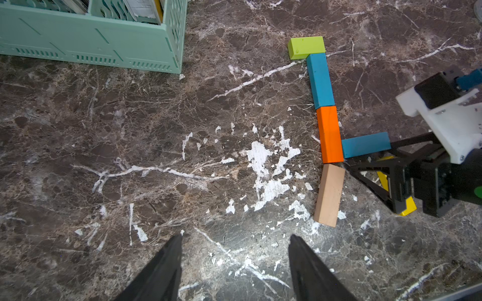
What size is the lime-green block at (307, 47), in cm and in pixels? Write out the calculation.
Actual span ≈ 6.4 cm
Edges: (288, 49), (324, 46)
Apparent span = √((324 − 288)² + (49 − 46)²) = 36 px
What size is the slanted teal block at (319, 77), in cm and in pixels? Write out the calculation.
Actual span ≈ 8.9 cm
Edges: (315, 53), (324, 106)
Apparent span = √((324 − 315)² + (106 − 53)²) = 54 px
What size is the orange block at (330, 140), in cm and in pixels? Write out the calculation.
Actual span ≈ 8.8 cm
Edges: (326, 106), (333, 162)
Apparent span = √((333 − 326)² + (162 − 106)²) = 56 px
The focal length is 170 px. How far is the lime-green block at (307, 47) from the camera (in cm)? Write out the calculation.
Distance = focal length × actual span / apparent span = 170 × 6.4 / 36 = 30.2 cm
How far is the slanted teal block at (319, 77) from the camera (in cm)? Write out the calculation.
Distance = focal length × actual span / apparent span = 170 × 8.9 / 54 = 28.0 cm
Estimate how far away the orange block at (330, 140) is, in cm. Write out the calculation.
Distance = focal length × actual span / apparent span = 170 × 8.8 / 56 = 26.7 cm
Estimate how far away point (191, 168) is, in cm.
26.4
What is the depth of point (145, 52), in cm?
23.2
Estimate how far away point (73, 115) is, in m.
0.26
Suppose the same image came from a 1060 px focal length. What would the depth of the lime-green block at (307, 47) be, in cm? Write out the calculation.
Distance = focal length × actual span / apparent span = 1060 × 6.4 / 36 = 188.4 cm
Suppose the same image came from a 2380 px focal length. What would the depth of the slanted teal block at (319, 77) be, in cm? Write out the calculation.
Distance = focal length × actual span / apparent span = 2380 × 8.9 / 54 = 392.3 cm
